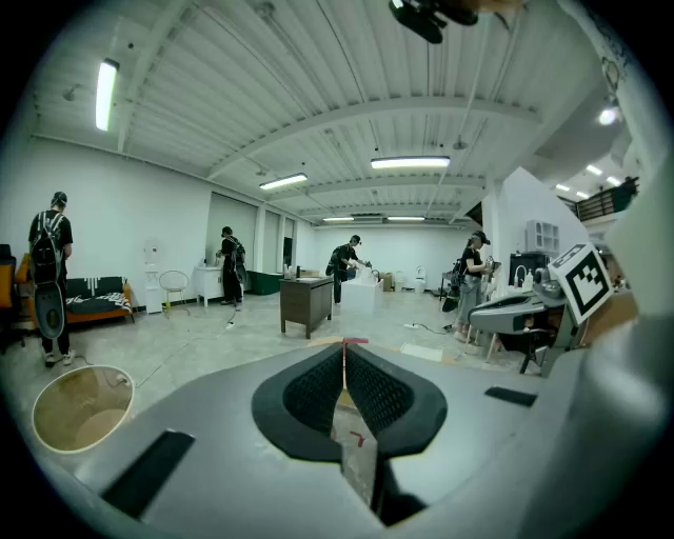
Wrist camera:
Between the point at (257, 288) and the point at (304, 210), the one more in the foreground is the point at (257, 288).
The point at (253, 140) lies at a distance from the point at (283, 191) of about 2.1 metres.
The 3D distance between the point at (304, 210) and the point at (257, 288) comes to 3.3 metres.
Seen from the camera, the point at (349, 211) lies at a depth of 5.2 metres.
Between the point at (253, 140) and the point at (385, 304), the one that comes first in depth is the point at (253, 140).
